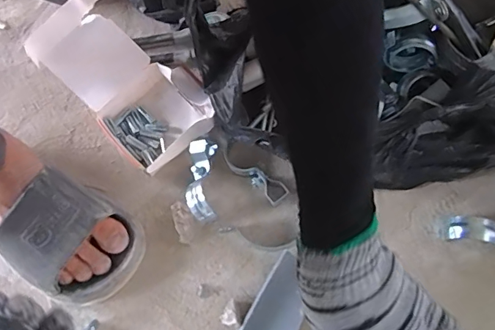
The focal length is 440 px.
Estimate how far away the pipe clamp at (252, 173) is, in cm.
53.2
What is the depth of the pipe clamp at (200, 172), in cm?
52.7
